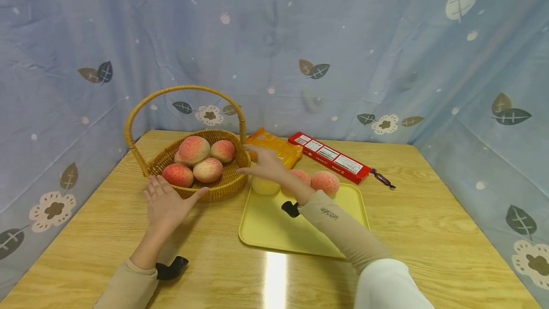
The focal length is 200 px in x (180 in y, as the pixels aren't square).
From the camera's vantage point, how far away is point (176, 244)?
436 mm

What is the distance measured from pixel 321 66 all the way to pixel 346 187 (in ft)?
1.277

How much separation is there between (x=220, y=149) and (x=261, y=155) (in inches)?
7.95

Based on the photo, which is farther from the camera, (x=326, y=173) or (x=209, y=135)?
(x=209, y=135)

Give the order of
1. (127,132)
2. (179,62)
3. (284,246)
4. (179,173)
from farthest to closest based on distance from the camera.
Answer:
1. (179,62)
2. (179,173)
3. (284,246)
4. (127,132)

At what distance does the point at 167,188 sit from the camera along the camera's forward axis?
43.1 cm

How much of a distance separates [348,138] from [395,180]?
0.757 ft

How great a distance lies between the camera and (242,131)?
20.33 inches

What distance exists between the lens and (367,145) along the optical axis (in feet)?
2.512

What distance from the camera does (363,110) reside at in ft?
2.173

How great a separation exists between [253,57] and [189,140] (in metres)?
0.309

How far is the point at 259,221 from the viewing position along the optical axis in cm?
47.6

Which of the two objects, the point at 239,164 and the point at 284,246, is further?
the point at 239,164

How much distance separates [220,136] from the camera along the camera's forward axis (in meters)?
0.628

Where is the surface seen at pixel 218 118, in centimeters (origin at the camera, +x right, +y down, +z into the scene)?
(-19.2, -14.1, 69.3)

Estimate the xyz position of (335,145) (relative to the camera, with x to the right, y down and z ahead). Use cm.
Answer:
(23.4, -3.9, 75.9)

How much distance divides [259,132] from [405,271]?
22.13 inches

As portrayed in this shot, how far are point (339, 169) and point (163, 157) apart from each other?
0.504 meters

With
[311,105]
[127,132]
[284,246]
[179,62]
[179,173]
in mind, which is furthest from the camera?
[311,105]

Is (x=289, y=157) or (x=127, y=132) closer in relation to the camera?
(x=127, y=132)

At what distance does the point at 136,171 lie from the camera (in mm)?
591

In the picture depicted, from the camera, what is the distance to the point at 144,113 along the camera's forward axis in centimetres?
65.9

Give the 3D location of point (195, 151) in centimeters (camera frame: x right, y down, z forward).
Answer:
(-18.9, -0.8, 48.3)
